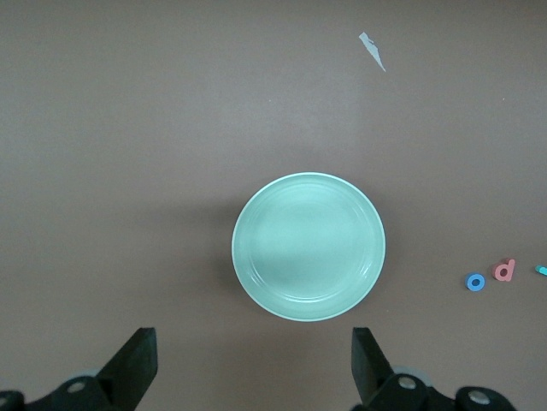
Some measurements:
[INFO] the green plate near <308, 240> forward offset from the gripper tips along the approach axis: 283 mm.
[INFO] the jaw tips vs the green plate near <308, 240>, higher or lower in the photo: Lower.
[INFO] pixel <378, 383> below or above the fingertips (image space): Below.
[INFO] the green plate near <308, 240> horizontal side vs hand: Right.
